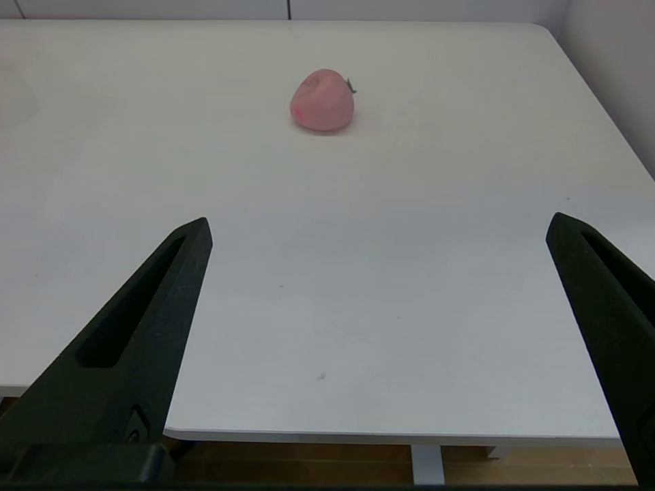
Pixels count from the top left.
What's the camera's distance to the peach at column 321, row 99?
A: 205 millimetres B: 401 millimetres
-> B
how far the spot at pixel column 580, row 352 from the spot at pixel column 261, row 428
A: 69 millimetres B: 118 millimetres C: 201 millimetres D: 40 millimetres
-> C
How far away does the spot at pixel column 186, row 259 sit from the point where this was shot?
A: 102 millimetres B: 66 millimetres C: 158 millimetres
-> A
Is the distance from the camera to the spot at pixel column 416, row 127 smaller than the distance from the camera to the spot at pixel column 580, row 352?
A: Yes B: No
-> B
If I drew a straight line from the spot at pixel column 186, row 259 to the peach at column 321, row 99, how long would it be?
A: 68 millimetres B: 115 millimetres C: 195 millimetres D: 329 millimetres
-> D
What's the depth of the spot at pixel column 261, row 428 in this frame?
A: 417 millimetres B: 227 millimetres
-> B
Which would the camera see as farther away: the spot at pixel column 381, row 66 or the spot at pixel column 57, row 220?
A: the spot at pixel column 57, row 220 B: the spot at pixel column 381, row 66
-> B
